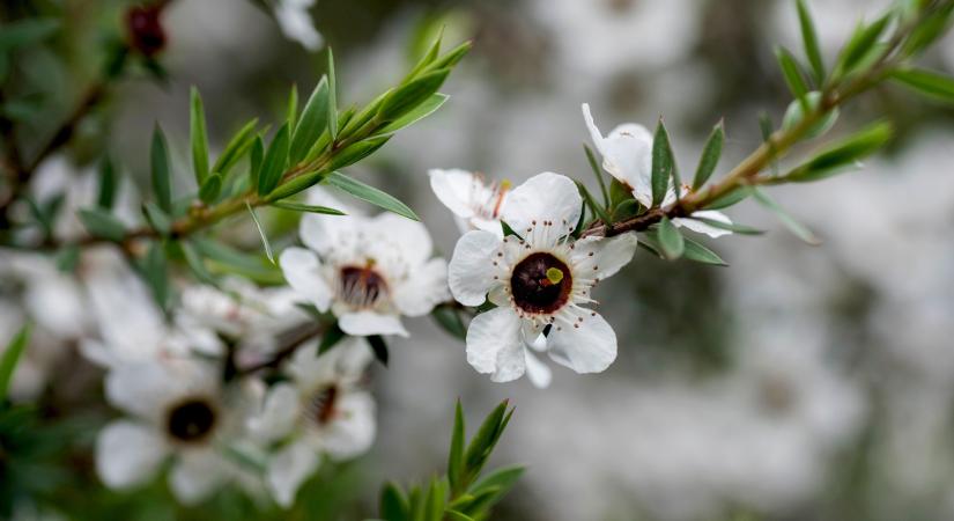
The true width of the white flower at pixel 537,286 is 0.6 inches.
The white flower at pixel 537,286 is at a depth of 4.7 inches.
